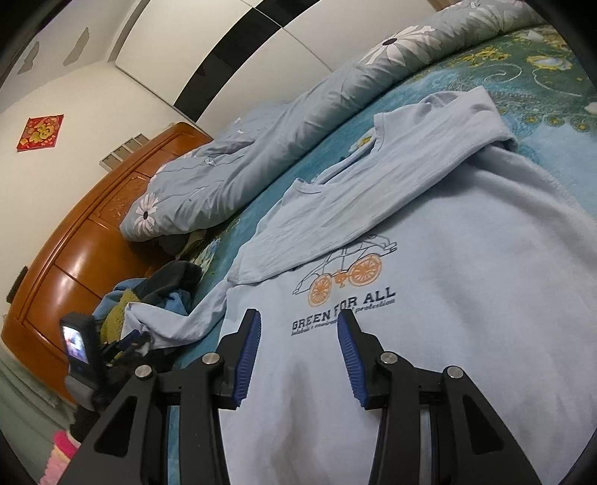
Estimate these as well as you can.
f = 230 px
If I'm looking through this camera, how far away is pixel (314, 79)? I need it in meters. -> about 1.336 m
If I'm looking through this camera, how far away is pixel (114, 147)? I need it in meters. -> about 1.015 m
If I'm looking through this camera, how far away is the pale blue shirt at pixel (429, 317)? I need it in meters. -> about 0.096 m
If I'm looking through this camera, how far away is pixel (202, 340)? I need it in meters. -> about 0.304 m
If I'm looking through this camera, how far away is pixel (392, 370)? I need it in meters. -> about 0.067 m
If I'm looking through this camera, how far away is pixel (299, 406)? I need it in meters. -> about 0.115 m
